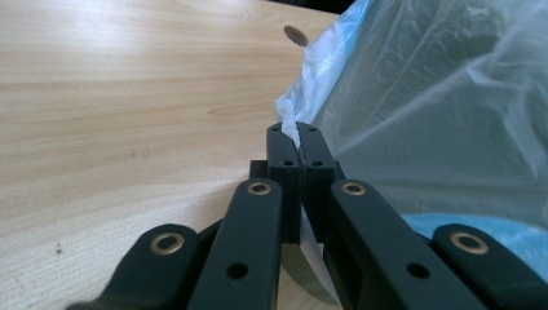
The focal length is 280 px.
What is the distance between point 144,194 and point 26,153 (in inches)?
3.00

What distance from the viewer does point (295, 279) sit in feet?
0.739

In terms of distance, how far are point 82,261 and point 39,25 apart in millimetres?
205

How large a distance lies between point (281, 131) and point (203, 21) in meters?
0.296

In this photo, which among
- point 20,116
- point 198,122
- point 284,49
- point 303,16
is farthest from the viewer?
point 303,16

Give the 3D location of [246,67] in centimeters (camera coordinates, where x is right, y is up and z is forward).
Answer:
(-3.4, 10.7, 34.4)

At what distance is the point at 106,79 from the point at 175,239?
0.230 meters

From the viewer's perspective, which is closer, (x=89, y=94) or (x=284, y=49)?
(x=89, y=94)

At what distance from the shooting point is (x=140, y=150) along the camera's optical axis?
0.220 m

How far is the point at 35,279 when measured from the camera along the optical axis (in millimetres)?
151

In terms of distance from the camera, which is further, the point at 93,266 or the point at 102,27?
the point at 102,27

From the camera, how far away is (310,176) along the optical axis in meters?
0.088

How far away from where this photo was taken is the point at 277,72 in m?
0.373

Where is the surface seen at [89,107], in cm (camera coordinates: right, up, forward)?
(-14.4, 3.7, 21.8)

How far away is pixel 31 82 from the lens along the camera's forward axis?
20.6 cm

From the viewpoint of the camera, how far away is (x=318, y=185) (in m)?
0.088

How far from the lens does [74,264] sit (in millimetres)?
162
